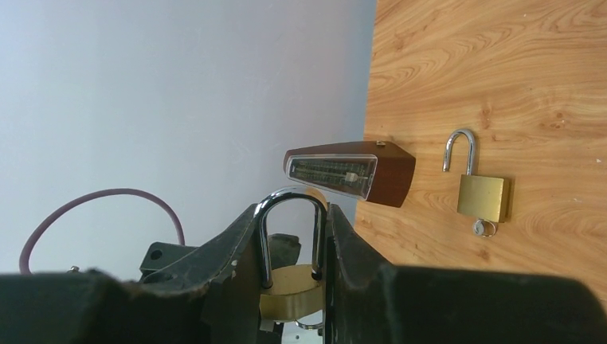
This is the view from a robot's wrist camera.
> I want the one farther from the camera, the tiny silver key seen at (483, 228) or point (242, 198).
point (242, 198)
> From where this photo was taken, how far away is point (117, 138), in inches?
25.2 inches
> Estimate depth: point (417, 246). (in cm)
53.2 centimetres
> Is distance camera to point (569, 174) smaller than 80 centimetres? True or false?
true
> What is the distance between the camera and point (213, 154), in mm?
697 millimetres
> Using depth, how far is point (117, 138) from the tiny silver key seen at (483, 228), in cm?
62.6 centimetres
